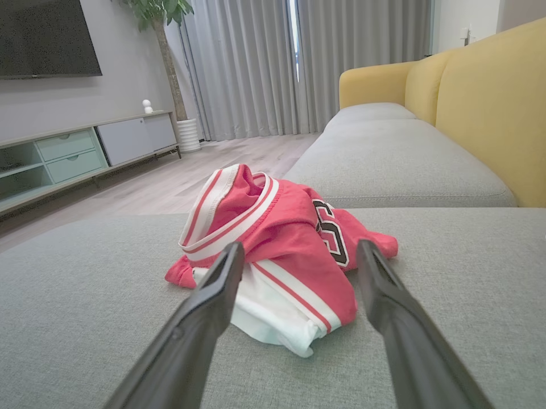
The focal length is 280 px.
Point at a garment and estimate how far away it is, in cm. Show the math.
Position in the image: (278, 249)
Endpoints: (192, 209), (356, 307)
Size in the image = √((356 - 192)² + (307 - 209)²) = 191 px
Physical size ≈ 16.3 cm
Distance = focal length · physical size / size in the image = 280 · 16.3 / 191 = 23.9 cm
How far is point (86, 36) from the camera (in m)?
2.24
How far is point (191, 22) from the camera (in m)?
3.39
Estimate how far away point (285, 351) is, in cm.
21.8
